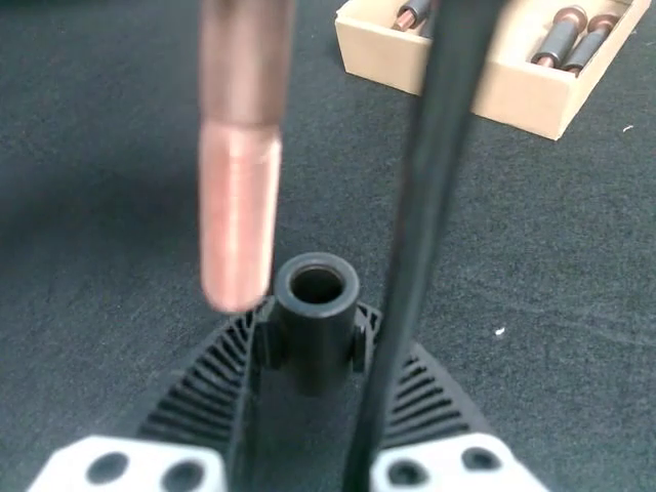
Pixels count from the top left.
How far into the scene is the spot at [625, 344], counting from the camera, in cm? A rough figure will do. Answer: Around 19 cm.
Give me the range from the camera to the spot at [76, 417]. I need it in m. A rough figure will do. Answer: Around 0.20 m.
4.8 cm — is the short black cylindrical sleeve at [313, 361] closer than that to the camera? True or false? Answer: False.
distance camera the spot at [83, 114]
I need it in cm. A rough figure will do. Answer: Around 34 cm.
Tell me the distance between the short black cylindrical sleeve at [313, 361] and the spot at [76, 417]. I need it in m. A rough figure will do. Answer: Around 0.14 m.
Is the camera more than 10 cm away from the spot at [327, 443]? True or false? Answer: True.
